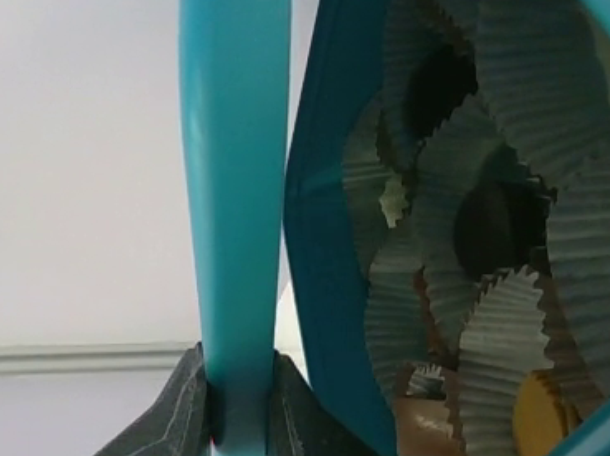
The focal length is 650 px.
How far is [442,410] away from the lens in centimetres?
20.9

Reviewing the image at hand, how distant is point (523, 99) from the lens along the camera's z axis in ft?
0.563

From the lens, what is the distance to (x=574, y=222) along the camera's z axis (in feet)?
0.488

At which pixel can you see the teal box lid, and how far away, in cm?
(235, 124), 7.7 cm

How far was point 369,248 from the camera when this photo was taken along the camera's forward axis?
294mm

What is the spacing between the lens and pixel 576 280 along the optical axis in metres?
0.150

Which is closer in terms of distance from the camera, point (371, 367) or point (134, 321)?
point (371, 367)

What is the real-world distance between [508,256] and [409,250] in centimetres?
6.1

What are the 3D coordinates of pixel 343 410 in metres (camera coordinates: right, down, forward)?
(0.014, 0.070, 0.245)

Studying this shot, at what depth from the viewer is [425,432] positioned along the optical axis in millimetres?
218

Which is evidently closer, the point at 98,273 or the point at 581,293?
the point at 581,293

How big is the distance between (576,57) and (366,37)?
0.322 feet

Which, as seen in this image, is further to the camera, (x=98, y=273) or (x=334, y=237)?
(x=98, y=273)

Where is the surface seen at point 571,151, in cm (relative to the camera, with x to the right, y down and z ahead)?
(6.2, -1.8, 15.8)

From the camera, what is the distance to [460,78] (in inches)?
8.87

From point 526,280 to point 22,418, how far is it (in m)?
0.754

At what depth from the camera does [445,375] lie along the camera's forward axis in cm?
19.6
